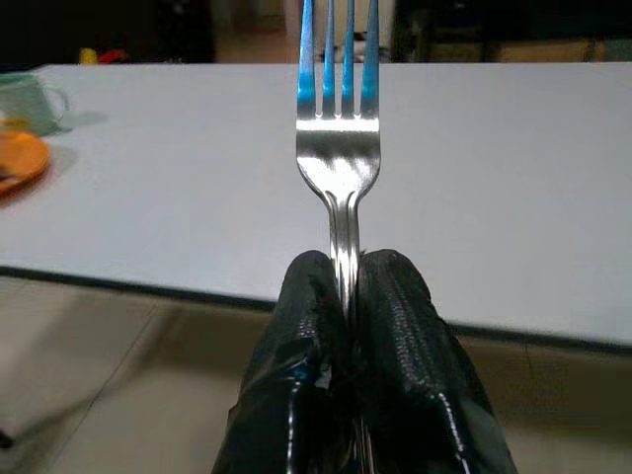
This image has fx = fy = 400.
Q: So how far is the spot at pixel (136, 417) from the fork seen at (338, 148), in millimetres?
A: 972 millimeters
Q: Is the distance from the camera to the spot at pixel (136, 417) smaller than the distance from the camera to the fork seen at (338, 148)? True or false?
A: false
Q: hey which is further back, the spot at pixel (367, 148) or the spot at pixel (90, 259)
A: the spot at pixel (90, 259)
Q: How much distance separates the camera from the spot at pixel (161, 289), in millimetres?
A: 312 millimeters
